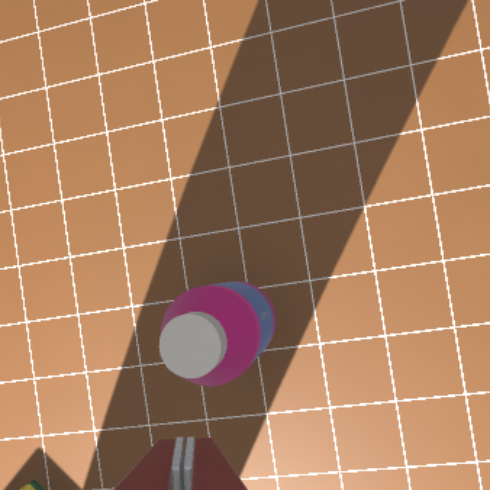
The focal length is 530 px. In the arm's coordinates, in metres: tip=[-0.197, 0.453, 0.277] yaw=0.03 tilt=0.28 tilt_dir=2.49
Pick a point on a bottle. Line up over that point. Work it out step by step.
Bottle: pixel (216, 332)
Spot straight below the gripper: (283, 337)
Error right in the picture ≈ -0.017 m
Error up in the picture ≈ 0.019 m
Picture right, in the arm's axes = (cos(yaw), sin(yaw)) = (cos(0.03), sin(0.03)) = (1.000, 0.030)
Picture up, in the arm's axes = (-sin(yaw), cos(yaw)) = (-0.030, 1.000)
Move = error right * picture right + error up * picture up = -0.017 * (1.000, 0.030) + 0.019 * (-0.030, 1.000) = (-0.018, 0.018) m
Target = tip + move = (-0.197, 0.453) + (-0.018, 0.018) = (-0.215, 0.471) m
Length of the move = sqrt((-0.018)^2 + 0.018^2) = 0.025 m
Already lined up (within 0.02 m)? 0.025 >= 0.02, so no
